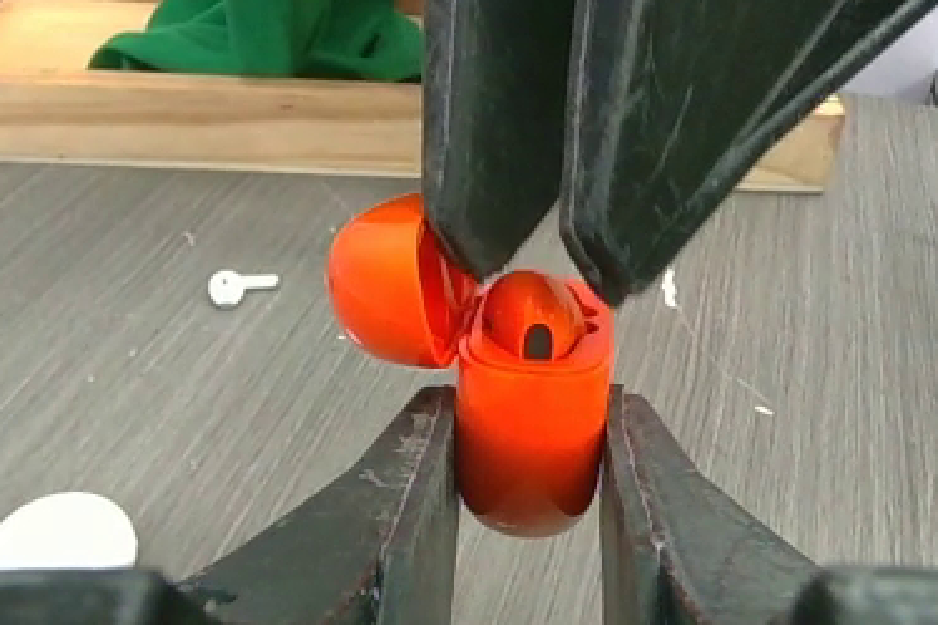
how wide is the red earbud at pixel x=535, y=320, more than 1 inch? No.
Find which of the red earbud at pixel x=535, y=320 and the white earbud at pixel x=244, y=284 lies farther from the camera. It's the white earbud.
